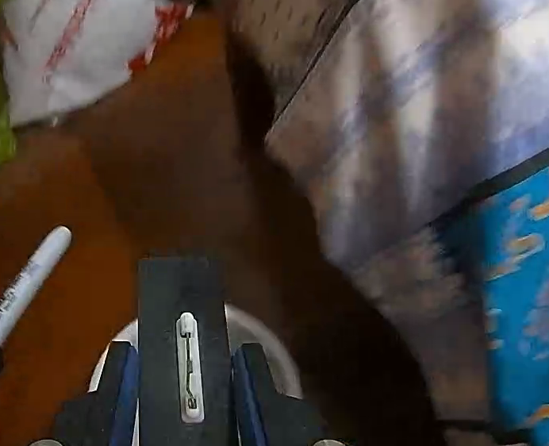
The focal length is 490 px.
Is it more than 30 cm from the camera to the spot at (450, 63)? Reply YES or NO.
NO

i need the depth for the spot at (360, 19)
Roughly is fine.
Approx. 22 cm

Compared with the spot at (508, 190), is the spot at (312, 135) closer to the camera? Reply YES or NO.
NO

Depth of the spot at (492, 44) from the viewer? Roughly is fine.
Approx. 19 cm

